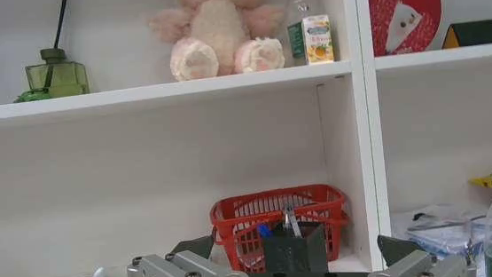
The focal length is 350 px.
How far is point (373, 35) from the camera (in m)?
0.680
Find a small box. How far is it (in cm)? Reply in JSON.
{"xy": [316, 27], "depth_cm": 54.8}
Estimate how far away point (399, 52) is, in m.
0.689
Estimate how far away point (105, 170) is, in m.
0.726
